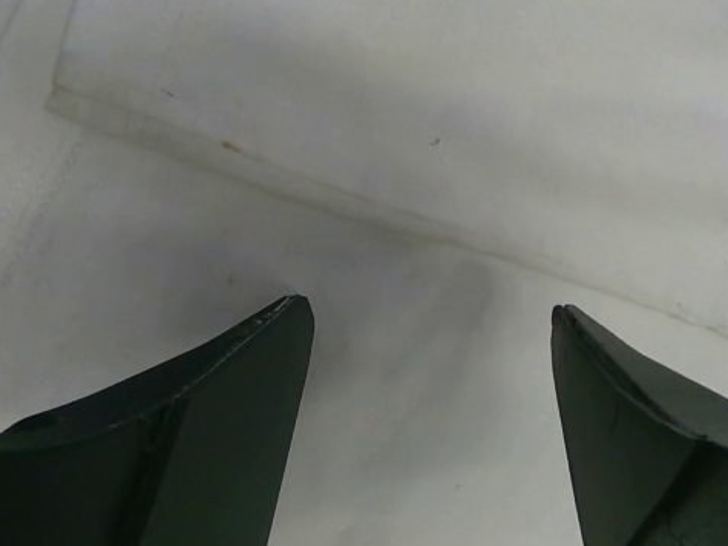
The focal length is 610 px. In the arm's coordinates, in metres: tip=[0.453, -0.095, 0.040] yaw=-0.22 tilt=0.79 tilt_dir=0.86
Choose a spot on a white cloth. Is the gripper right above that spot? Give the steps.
White cloth: pixel (586, 78)
Going straight down, the gripper lands at: (396, 290)
Gap right in the image ≈ 0.059 m
Gap up in the image ≈ 0.059 m
Image right, in the arm's axes = (cos(yaw), sin(yaw)) = (cos(-0.22), sin(-0.22)) = (0.976, -0.218)
Image up, in the arm's axes = (-sin(yaw), cos(yaw)) = (0.218, 0.976)
Move = gap right × image right + gap up × image up = 0.059 × (0.976, -0.218) + 0.059 × (0.218, 0.976) = (0.070, 0.045) m
New position = tip + move = (0.453, -0.095) + (0.070, 0.045) = (0.523, -0.050) m
Length of the move = √(0.070² + 0.045²) = 0.083 m
Lined up (within 0.02 m)? 0.083 ≥ 0.02, so no
